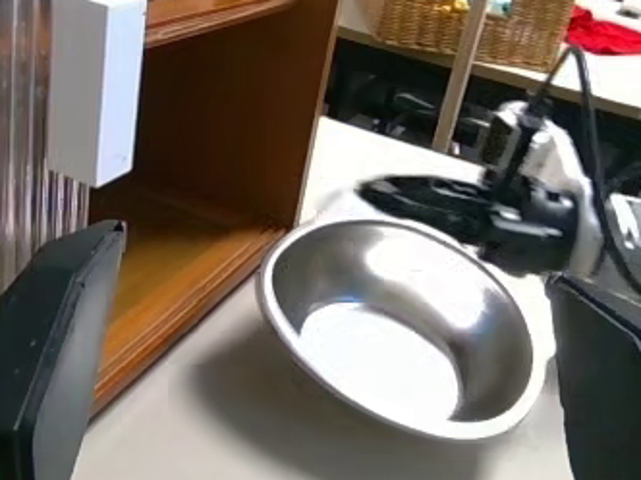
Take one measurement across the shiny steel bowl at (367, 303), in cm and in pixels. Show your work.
True size ≈ 15.0 cm
Opposite edges: (272, 251), (536, 397)
Size in the image = √((536 − 272)² + (397 − 251)²) = 302 px
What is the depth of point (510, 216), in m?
0.434
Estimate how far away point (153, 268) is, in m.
0.420
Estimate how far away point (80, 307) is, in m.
0.085
